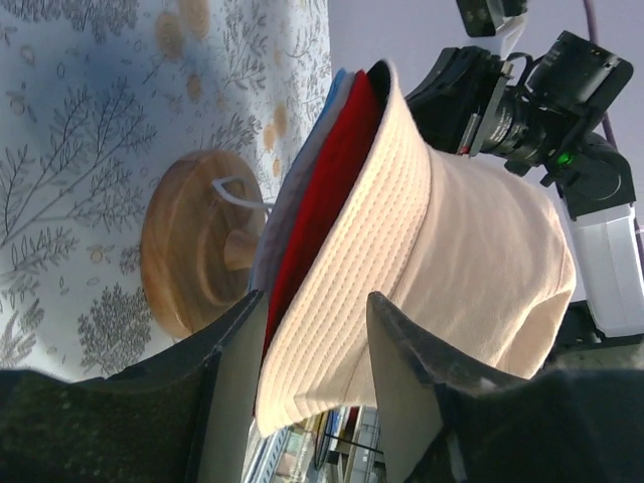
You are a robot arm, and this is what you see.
Which side of centre would the wooden stand at column 196, row 257 appear on in a copy of this photo wrongly mirrored left-to-right once, right or left?

Right.

To move the wooden stand at column 196, row 257 farther from the middle of the picture, which way would it have to go, right or left?

Left.

